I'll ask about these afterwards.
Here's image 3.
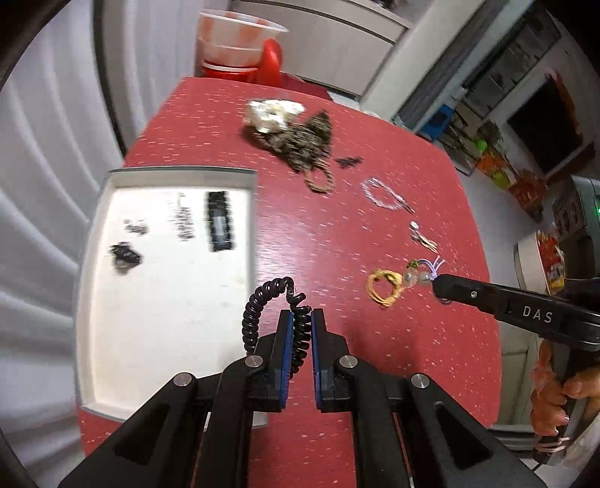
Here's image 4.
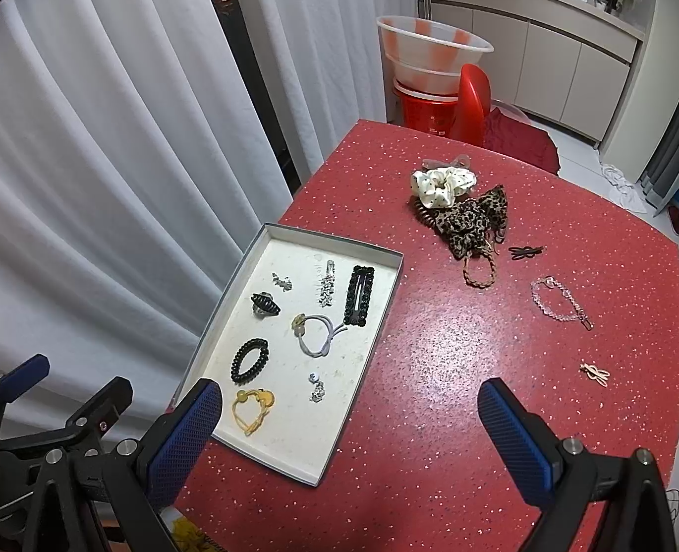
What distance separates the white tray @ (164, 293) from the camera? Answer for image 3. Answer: 21.6 cm
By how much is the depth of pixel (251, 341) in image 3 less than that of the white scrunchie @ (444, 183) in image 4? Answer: 27.7 cm
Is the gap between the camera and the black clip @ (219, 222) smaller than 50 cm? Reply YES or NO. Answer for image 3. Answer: YES
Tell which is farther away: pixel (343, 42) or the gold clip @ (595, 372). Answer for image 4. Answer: Pixel (343, 42)
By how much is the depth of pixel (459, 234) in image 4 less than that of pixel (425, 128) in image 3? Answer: 122.2 cm
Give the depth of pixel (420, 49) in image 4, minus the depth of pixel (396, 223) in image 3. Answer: 44.2 cm
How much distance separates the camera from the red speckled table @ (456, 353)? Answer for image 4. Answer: 32.8 cm
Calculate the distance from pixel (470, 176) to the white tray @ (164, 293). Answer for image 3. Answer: 270.6 cm
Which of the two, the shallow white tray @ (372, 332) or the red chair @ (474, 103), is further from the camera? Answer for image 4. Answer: The red chair
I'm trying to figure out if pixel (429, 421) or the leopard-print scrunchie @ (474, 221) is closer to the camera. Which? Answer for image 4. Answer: Pixel (429, 421)
